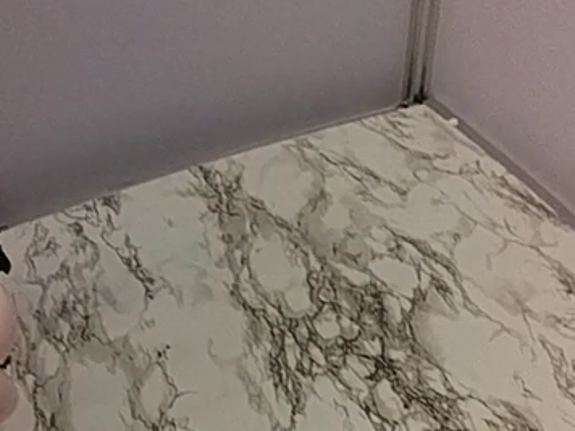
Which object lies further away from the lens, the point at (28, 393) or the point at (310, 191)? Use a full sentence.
Of the point at (28, 393) and the point at (310, 191), the one farther from the camera is the point at (310, 191).

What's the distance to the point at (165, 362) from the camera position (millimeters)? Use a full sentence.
Measured from the camera, the point at (165, 362) is 471mm away.

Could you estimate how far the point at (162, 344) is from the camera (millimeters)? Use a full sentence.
Looking through the camera, the point at (162, 344) is about 484mm away.

